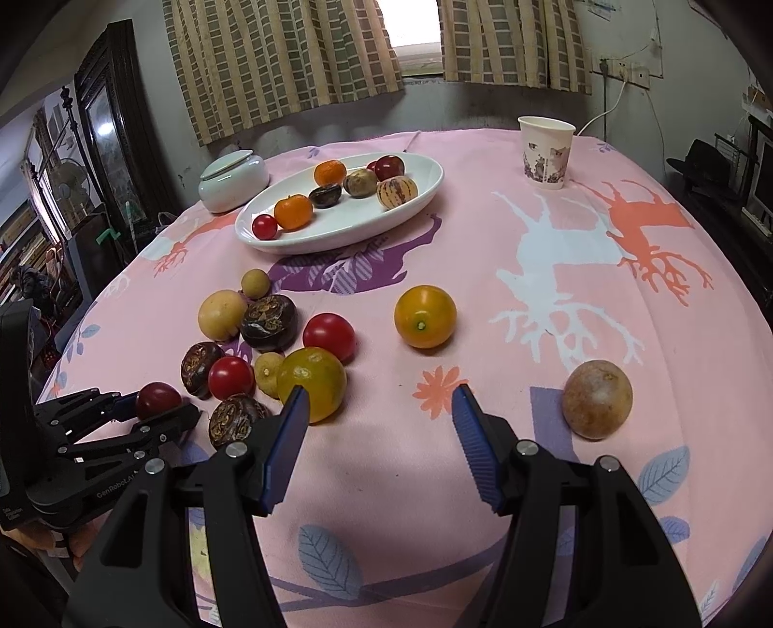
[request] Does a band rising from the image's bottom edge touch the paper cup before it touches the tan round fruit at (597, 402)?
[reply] no
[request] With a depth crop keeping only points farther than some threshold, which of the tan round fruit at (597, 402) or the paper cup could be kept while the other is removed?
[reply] the paper cup
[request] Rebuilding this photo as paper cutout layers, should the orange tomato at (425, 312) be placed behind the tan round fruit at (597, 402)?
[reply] yes
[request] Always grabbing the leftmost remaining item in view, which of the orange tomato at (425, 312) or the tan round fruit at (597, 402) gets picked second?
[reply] the tan round fruit
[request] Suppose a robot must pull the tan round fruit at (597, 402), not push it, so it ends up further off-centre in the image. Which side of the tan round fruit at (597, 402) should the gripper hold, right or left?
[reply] right
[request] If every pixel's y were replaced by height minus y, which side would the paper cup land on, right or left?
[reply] right
